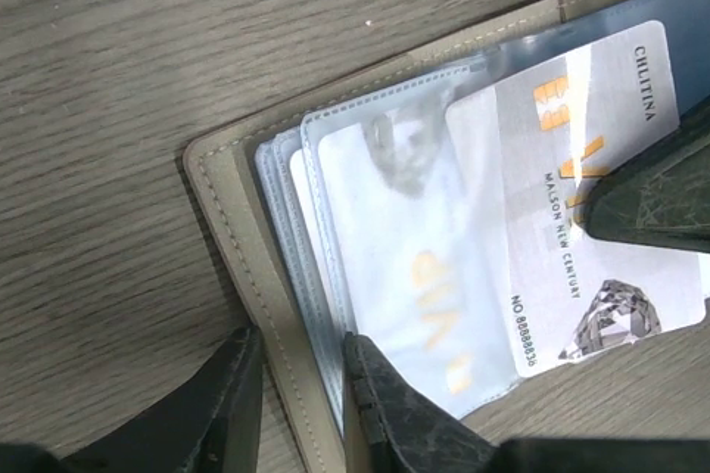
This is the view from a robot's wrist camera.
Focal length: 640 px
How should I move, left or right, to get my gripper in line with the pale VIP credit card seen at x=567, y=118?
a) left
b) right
b
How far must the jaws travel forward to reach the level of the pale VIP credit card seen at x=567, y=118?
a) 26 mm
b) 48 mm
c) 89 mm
b
